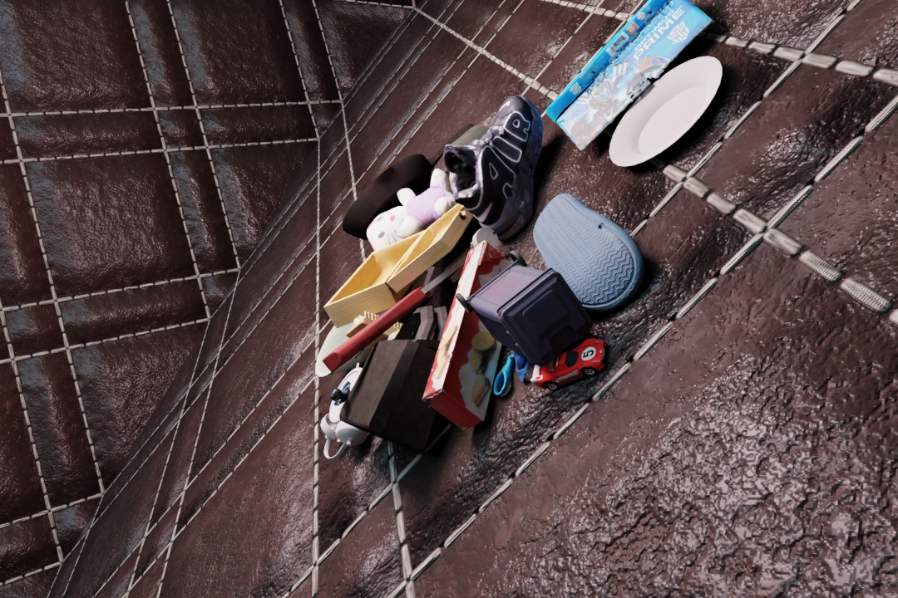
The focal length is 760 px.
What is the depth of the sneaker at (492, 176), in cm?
119.0
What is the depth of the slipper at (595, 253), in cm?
91.0
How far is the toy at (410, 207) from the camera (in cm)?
147.3
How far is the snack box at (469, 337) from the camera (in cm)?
99.6
